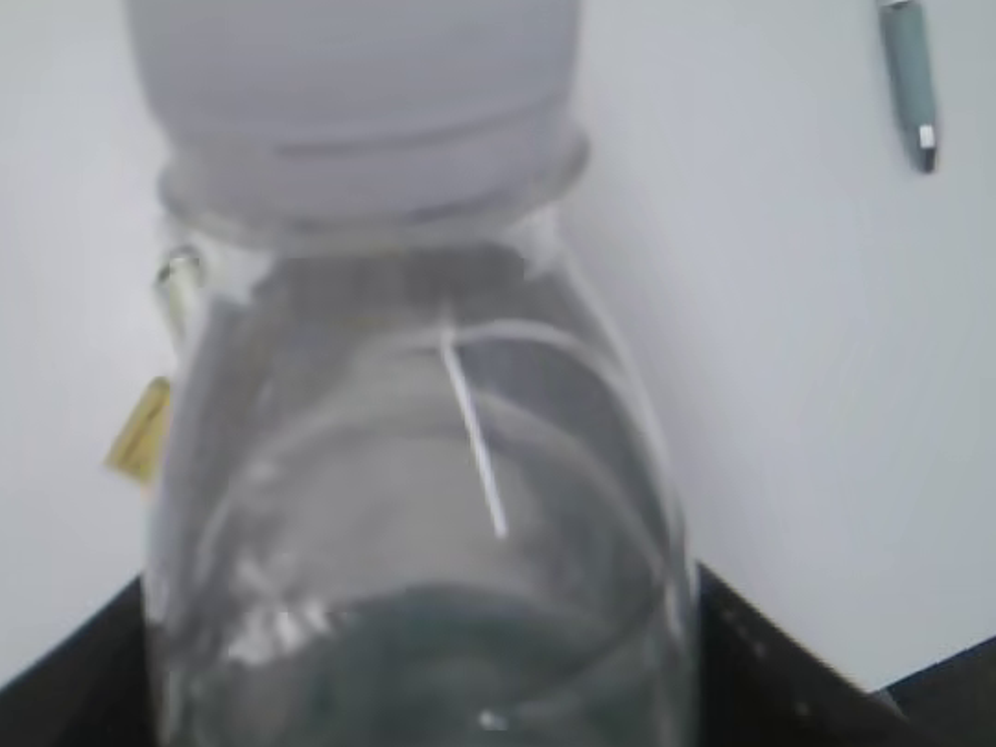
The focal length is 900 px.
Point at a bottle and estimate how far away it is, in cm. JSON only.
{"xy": [362, 201], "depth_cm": 29.7}
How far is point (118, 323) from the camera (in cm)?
28.8
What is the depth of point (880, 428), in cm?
31.4
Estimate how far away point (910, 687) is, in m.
0.330
